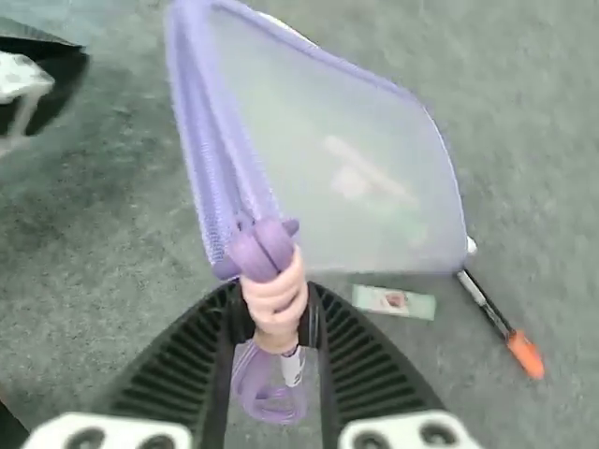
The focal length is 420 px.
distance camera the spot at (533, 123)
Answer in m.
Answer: 0.346 metres
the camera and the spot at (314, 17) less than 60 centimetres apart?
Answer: Yes
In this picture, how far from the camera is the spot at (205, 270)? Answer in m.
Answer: 0.285 metres
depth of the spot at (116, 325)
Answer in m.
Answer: 0.273 metres
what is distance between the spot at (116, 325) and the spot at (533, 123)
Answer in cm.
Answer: 34.9 centimetres
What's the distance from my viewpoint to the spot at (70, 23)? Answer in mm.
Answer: 270 millimetres
